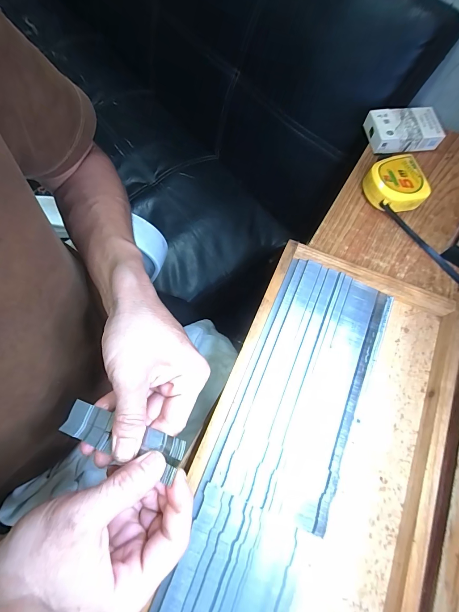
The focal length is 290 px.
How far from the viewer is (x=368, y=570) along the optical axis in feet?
0.82

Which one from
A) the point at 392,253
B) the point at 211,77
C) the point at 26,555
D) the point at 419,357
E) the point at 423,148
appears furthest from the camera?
the point at 211,77

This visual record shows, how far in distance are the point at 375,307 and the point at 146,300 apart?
0.25m

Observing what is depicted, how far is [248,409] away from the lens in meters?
0.28

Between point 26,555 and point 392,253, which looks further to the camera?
point 392,253

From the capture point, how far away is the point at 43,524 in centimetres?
17.3

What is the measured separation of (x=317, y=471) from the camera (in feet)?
0.88

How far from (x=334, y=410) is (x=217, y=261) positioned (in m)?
0.52

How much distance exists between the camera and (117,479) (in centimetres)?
19.1

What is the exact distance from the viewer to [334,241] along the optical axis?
363 mm

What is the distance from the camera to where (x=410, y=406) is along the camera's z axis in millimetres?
295

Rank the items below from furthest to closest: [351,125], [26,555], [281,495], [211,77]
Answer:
1. [211,77]
2. [351,125]
3. [281,495]
4. [26,555]

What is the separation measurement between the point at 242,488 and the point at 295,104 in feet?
2.85

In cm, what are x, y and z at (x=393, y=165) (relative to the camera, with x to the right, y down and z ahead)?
(20.0, -17.2, 36.1)

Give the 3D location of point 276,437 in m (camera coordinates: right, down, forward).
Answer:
(0.043, 0.122, 0.274)

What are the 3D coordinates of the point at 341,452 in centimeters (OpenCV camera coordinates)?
(10.4, 13.7, 27.8)

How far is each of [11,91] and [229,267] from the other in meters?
0.57

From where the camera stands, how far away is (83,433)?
9.25 inches

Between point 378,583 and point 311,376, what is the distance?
171 mm

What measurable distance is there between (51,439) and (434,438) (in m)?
0.38

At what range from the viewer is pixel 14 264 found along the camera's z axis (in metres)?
0.22

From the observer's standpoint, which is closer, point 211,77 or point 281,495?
point 281,495

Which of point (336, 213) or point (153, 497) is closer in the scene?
point (153, 497)
